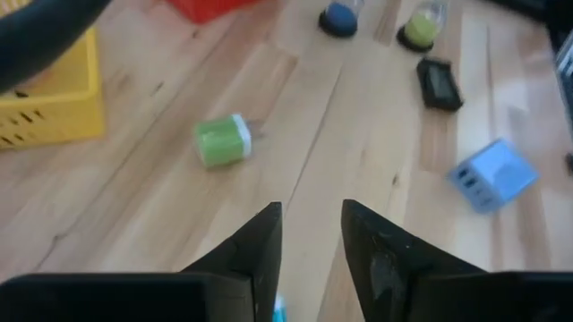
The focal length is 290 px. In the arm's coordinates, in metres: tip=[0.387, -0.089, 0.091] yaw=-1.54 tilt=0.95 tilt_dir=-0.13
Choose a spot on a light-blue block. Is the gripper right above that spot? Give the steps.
Light-blue block: pixel (492, 177)
Where the gripper would land: (272, 273)
Gap right in the picture: about 0.174 m
Gap up in the picture: about 0.076 m
Picture right, in the arm's axes = (cos(yaw), sin(yaw)) = (cos(-1.54), sin(-1.54)) = (0.031, -1.000)
Picture up, in the arm's axes = (-sin(yaw), cos(yaw)) = (1.000, 0.031)
Move = gap right * picture right + gap up * picture up = 0.174 * (0.031, -1.000) + 0.076 * (1.000, 0.031) = (0.081, -0.172) m
Goal = tip + move = (0.387, -0.089) + (0.081, -0.172) = (0.468, -0.261) m
Length of the move = sqrt(0.081^2 + (-0.172)^2) = 0.190 m
Lined up (within 0.02 m)? 0.190 >= 0.02, so no
